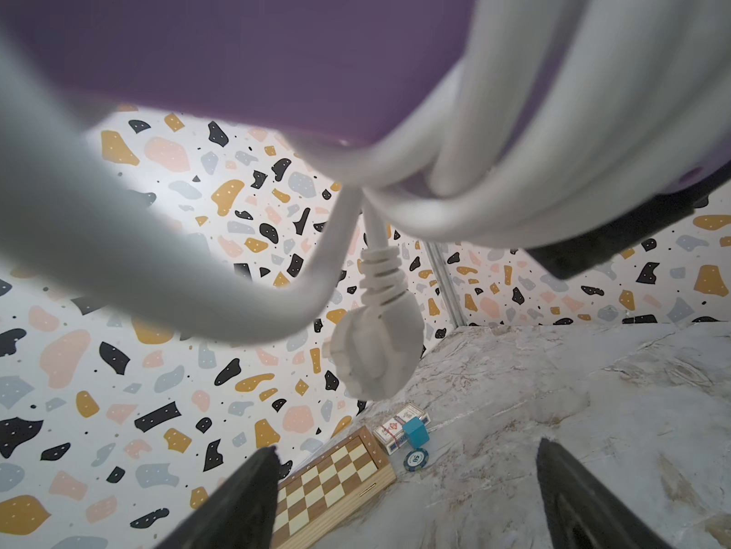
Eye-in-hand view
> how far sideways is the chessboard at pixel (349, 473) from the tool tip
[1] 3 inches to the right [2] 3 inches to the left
2
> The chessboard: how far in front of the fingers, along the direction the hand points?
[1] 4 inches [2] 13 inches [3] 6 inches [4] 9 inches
4
